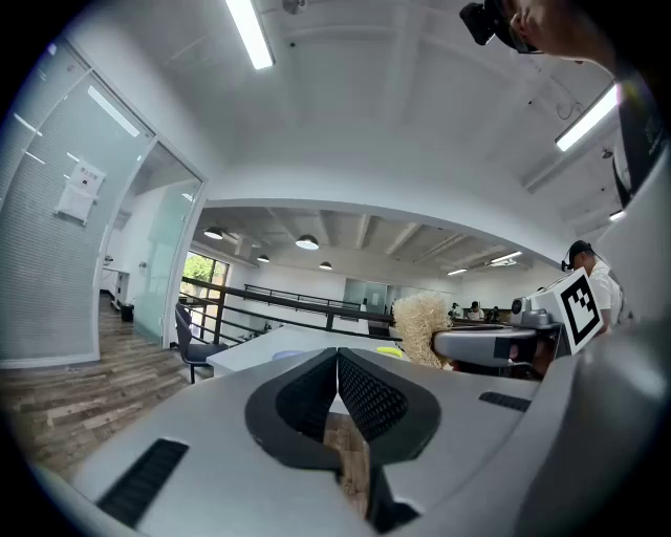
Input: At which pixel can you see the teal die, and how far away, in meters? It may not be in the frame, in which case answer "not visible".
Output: not visible
Input: quick check: the point at <216, 248> or the point at <314, 295> closer to cam?
Output: point at <216, 248>
Input: What's the distance to the point at <432, 148> from the camera position (meters)?
Output: 1.86
Input: Can you see a sponge? (yes/no)
Output: yes
